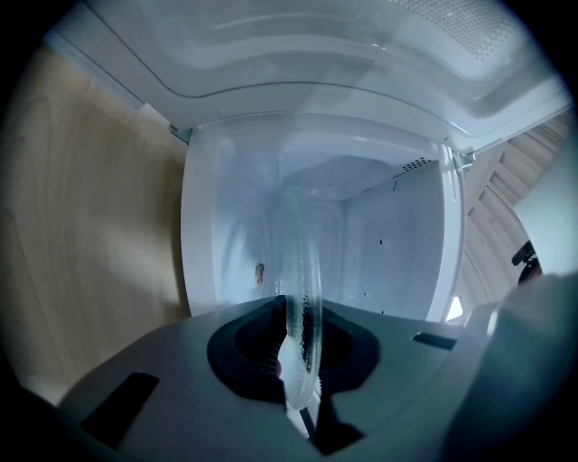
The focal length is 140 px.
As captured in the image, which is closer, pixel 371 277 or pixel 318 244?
pixel 371 277

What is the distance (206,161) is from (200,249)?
0.06m

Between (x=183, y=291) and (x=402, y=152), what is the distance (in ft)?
0.72

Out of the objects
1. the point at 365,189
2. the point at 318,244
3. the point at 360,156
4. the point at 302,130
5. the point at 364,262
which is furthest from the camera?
the point at 318,244

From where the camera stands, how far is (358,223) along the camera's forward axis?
0.27 meters

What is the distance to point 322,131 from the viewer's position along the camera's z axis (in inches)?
3.05

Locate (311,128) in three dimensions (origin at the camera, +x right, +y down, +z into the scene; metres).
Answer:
(0.014, -0.067, 0.076)

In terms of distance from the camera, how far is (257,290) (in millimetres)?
211

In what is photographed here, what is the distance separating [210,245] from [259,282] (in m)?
0.15

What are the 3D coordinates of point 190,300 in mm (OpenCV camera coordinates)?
(-76, 53, 84)

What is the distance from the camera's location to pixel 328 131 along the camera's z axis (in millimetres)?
77

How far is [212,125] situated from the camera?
0.07 m

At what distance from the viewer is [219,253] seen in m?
0.10

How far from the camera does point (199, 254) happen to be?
84 mm

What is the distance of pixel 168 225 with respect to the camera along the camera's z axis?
0.09m

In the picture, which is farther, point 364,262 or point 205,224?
point 364,262

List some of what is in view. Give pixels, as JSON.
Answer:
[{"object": "glass turntable plate", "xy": [302, 290]}]

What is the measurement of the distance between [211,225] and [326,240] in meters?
0.28
